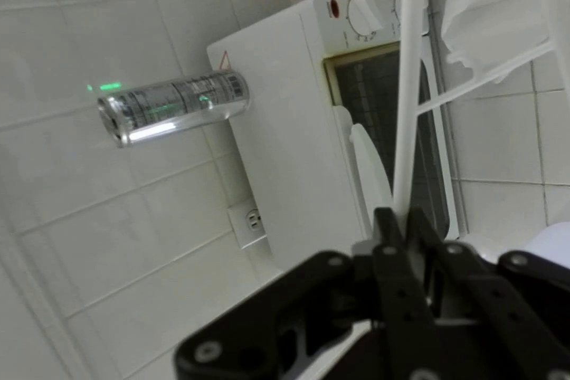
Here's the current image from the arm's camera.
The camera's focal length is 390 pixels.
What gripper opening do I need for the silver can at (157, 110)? 5.4 centimetres
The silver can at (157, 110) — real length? 16.1 centimetres
